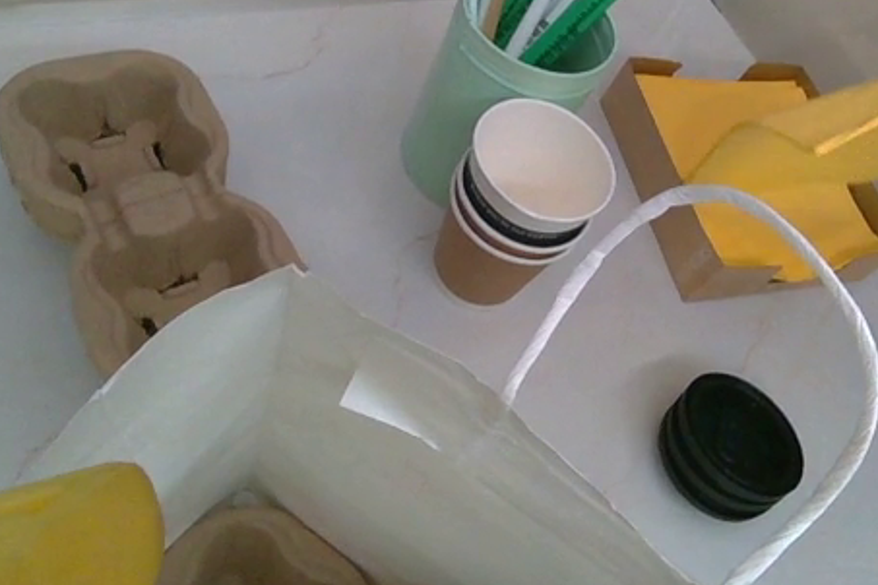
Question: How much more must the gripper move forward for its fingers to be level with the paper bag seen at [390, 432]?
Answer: Roughly 13 cm.

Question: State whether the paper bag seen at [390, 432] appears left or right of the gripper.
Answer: Left.

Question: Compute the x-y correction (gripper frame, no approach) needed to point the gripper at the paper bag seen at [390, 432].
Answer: Left 5 cm and down 10 cm.

